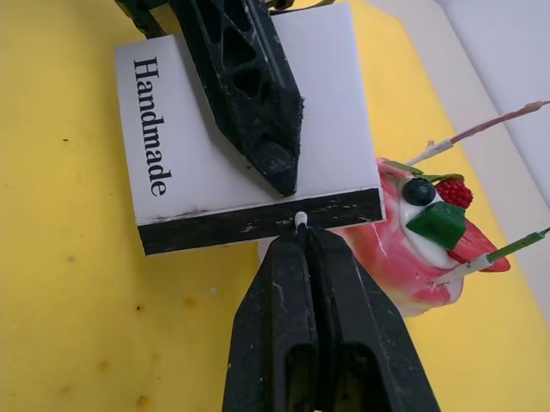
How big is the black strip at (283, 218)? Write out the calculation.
Physical size ~ 7.9 cm
Edge pixels: (142, 240), (379, 204)
Size in pixels = sqrt((379 - 142)**2 + (240 - 204)**2) = 240 px
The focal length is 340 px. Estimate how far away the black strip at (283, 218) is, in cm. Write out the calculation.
Depth = focal length * physical size / size in pixels = 340 * 7.9 / 240 = 11.2 cm
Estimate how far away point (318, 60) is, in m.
0.110
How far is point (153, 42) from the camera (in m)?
0.116
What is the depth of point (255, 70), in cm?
10.0
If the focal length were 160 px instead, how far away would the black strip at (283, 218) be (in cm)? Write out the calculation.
Depth = focal length * physical size / size in pixels = 160 * 7.9 / 240 = 5.3 cm
